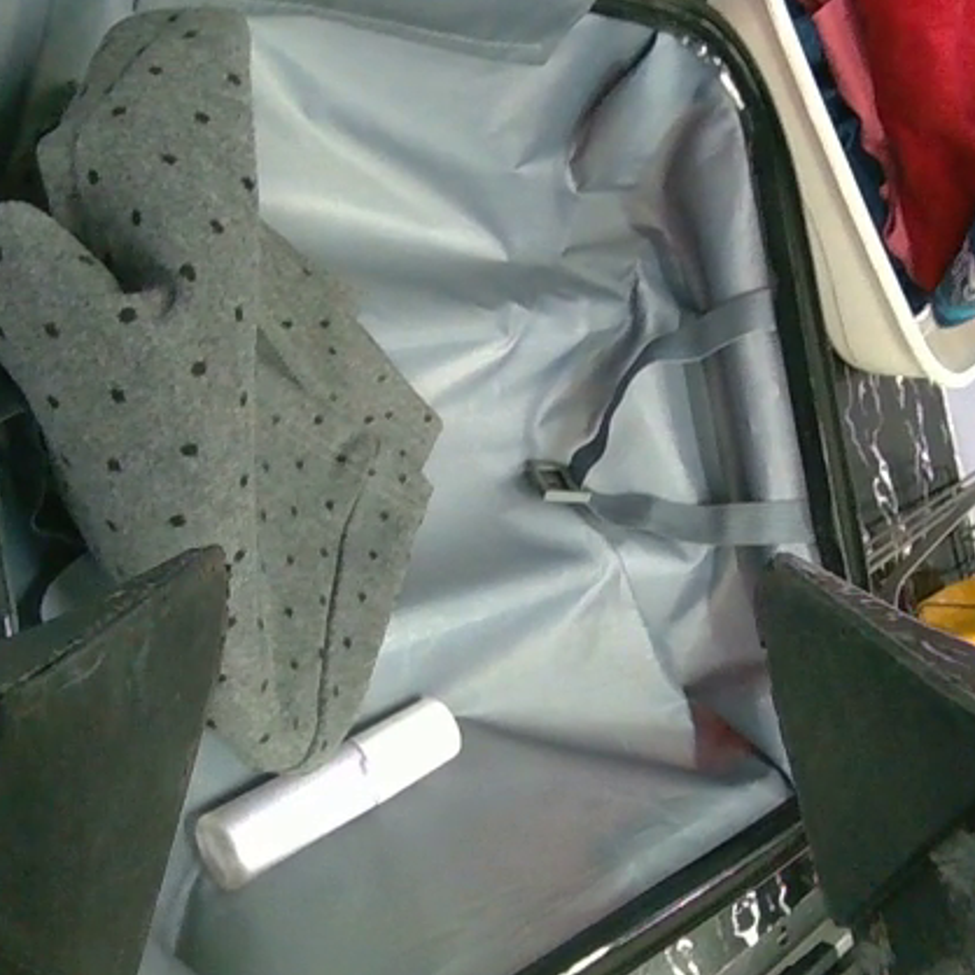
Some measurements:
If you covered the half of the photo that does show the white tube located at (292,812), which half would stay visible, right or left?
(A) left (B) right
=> (B) right
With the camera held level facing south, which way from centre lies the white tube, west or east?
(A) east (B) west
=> (A) east
